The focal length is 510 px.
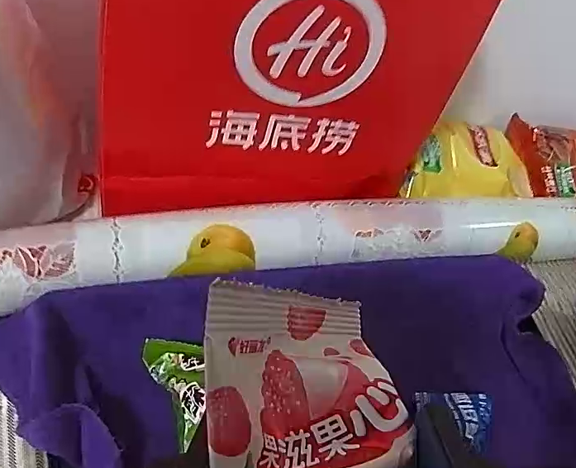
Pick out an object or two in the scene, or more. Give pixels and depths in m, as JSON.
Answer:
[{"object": "green packet", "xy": [175, 383], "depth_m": 0.248}, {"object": "red paper bag", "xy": [287, 19], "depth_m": 0.252}, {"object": "strawberry snack packet", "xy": [311, 441], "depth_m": 0.097}, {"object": "purple cloth", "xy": [419, 325], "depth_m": 0.344}, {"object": "lemon-print roll", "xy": [204, 250], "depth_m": 0.287}]

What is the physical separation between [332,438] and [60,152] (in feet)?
0.92

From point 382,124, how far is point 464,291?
0.444 feet

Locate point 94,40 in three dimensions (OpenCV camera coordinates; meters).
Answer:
(-0.147, -0.148, 0.347)

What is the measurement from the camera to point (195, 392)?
24.4 cm

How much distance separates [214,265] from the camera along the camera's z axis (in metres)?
0.29

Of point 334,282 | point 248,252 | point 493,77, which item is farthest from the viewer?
point 493,77

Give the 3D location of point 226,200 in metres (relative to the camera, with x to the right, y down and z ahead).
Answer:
(-0.042, -0.023, 0.347)

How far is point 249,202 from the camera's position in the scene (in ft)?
1.16

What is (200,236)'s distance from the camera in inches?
11.30

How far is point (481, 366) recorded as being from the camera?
1.107 feet

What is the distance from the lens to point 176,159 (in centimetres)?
31.2

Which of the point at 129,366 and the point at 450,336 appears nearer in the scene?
the point at 129,366

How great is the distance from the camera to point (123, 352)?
0.896 feet

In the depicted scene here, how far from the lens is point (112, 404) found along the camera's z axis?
0.26 meters

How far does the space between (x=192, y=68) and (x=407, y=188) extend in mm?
211

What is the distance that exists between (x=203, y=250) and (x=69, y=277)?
0.08m
